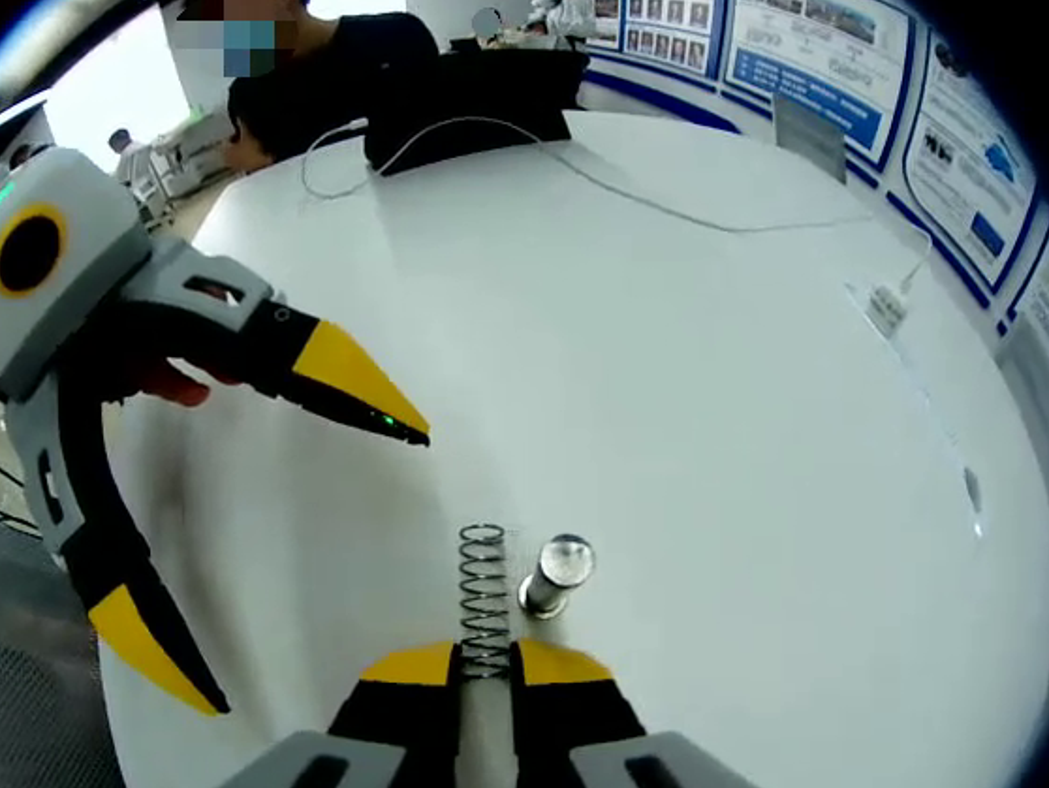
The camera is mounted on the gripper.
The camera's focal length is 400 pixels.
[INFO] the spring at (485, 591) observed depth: 13 centimeters.
